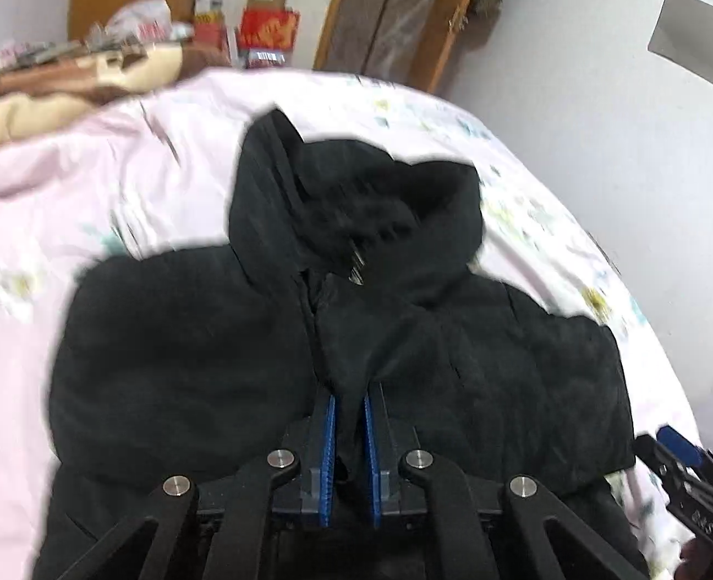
Prompt: Estimate the camera's range to the surface at (x=253, y=209). Report lengths in meters. Round it. Digits only.
Response: 0.32

Prompt: depth from camera for the surface at (x=199, y=182)
Report lengths in meters. Round it. Digits only.
Response: 0.42

Prompt: The surface at (x=522, y=71) and the surface at (x=328, y=79): distance in meters? Round it. Digits only.
Response: 1.32

Prompt: Tell me the distance from the viewpoint to the surface at (x=303, y=229). Report lengths in meters. Round it. Digits only.
Response: 0.32

Prompt: Estimate how far the surface at (x=445, y=39) lies from the surface at (x=199, y=182) in the physical scene. Report lengths in meters. Round it. Digits only.
Response: 1.94

Prompt: Distance of the surface at (x=522, y=71) from the lens in meters? Round it. Digits only.
Response: 1.47

